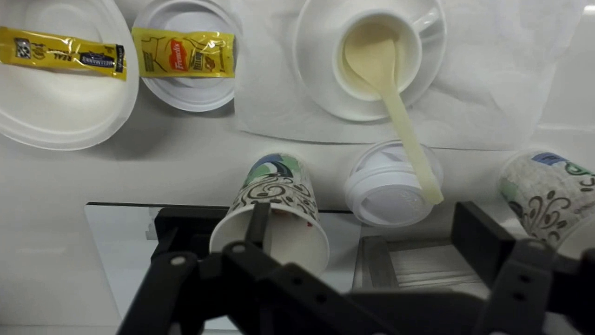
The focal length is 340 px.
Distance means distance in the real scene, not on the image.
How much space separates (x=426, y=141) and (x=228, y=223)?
0.200m

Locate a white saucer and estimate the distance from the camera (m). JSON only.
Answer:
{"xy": [320, 90], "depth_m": 0.289}

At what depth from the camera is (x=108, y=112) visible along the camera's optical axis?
284mm

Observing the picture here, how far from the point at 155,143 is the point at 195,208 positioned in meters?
0.081

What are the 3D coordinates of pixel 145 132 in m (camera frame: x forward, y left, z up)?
(0.330, 0.149, 0.035)

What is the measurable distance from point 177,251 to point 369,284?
0.659 feet

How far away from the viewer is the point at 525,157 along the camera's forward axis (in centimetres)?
32.1

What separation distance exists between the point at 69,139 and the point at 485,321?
31.5 cm

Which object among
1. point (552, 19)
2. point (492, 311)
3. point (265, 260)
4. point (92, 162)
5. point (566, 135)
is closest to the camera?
point (492, 311)

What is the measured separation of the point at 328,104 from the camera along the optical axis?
0.971 feet

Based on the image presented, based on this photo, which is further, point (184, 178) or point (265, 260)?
point (184, 178)

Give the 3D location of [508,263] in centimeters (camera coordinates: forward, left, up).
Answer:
(9.8, -6.0, -2.7)

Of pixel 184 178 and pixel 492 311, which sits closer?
pixel 492 311

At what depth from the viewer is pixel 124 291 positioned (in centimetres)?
43.8

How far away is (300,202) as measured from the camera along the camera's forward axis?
0.811 feet

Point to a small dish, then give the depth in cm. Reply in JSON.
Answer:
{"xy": [190, 95], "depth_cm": 30.3}

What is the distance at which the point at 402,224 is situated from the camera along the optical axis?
350 mm

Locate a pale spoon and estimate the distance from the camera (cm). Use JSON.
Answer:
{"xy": [406, 130], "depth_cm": 23.8}

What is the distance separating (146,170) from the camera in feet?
1.152

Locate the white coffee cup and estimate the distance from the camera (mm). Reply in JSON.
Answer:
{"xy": [411, 61], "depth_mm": 243}

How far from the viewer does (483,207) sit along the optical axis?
364 millimetres
